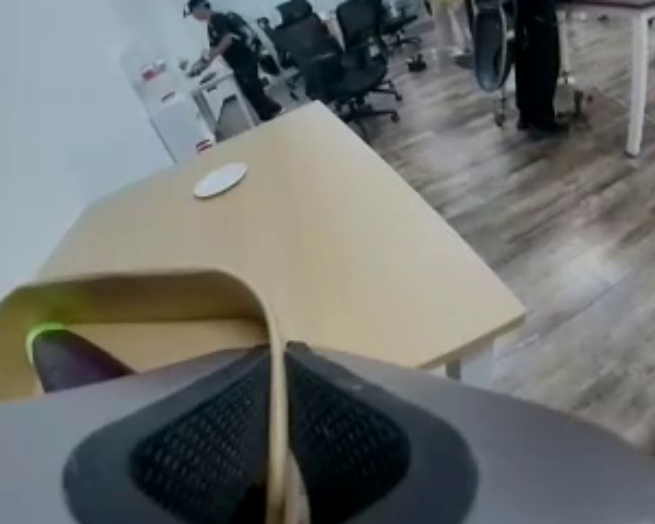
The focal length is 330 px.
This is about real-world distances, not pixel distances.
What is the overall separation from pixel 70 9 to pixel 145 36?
1200 mm

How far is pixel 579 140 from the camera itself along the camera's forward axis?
4.991ft

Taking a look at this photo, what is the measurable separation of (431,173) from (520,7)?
97.1cm

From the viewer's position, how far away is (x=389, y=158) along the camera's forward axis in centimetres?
203.3

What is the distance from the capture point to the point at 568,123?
161.2cm

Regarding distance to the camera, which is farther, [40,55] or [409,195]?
[40,55]

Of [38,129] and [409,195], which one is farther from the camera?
[38,129]

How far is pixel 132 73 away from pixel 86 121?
771 mm

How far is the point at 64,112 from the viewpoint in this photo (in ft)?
3.337

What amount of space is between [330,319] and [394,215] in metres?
0.197

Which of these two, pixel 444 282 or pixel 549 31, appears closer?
pixel 444 282

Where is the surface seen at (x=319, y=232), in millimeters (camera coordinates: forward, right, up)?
(533, -12, 47)

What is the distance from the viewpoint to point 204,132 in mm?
2070

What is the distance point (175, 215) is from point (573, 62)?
313.5cm

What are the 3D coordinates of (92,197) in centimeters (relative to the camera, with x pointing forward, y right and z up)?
(112.8, -95.5, 22.3)

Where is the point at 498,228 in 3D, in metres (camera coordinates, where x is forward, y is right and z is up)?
(1.355, 0.736, 0.120)

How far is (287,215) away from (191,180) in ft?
1.515

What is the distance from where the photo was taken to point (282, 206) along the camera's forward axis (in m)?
0.625

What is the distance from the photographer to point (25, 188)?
0.775 meters

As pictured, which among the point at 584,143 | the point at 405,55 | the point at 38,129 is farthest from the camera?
the point at 405,55

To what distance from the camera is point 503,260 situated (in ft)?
4.068

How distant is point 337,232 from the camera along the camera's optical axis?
1.700ft

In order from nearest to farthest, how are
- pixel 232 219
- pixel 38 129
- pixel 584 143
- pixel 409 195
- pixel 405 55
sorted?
pixel 409 195 < pixel 232 219 < pixel 38 129 < pixel 584 143 < pixel 405 55
